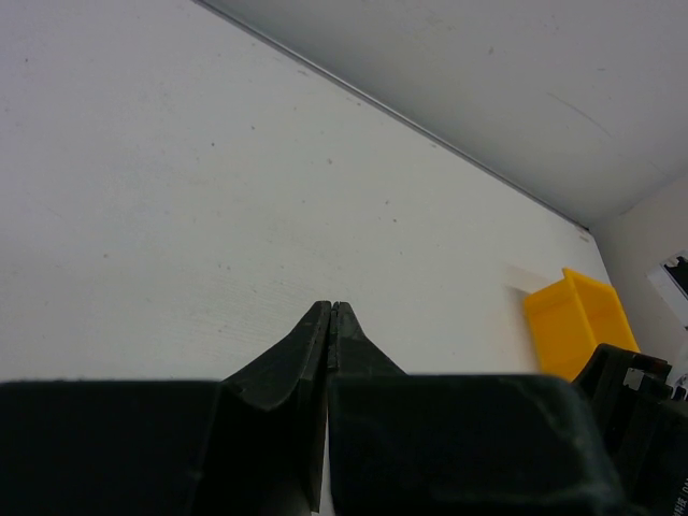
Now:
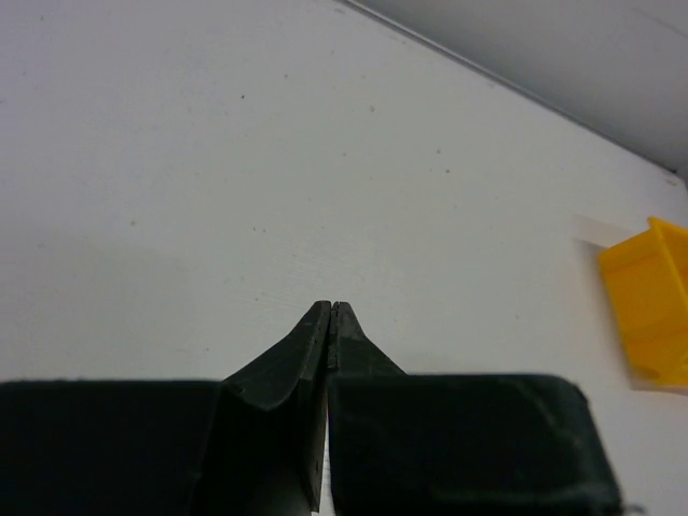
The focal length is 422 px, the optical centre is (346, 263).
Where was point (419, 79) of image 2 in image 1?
[372, 137]
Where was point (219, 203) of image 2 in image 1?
[188, 240]
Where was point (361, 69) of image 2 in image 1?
[321, 125]
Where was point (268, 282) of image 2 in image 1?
[230, 315]
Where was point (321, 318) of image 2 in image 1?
on the gripper
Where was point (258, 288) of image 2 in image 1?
[221, 320]
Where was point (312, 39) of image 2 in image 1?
[277, 95]
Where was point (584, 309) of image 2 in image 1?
[511, 347]
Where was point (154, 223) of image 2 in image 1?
[125, 256]
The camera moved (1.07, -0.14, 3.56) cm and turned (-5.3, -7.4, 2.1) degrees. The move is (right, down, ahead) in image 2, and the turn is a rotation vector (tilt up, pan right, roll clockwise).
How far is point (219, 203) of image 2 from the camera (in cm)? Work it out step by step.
Match in image 1: (188, 240)
Lens distortion: small
With the camera's turn undone = (188, 240) rotated by (5.3, 7.4, -2.1) degrees = (245, 207)
Disparity in x = 245 - 219 = 26 px
Pixels from centre = 245 - 346 = -101 px
Depth = (focal length * move right - pixels from centre * move ahead) / disparity = (422 * 1.07 - (-101) * 3.56) / 26 = (451.54 - (-359.56)) / 26 = 811.1 / 26 = 31.2 cm
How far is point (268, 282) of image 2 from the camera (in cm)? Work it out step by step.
Match in image 1: (230, 315)
Lens distortion: small
With the camera's turn undone = (230, 315) rotated by (5.3, 7.4, -2.1) degrees = (289, 278)
Disparity in x = 289 - 268 = 21 px
Pixels from centre = 289 - 346 = -57 px
Depth = (focal length * move right - pixels from centre * move ahead) / disparity = (422 * 1.07 - (-57) * 3.56) / 21 = (451.54 - (-202.92)) / 21 = 654.46 / 21 = 31.2 cm
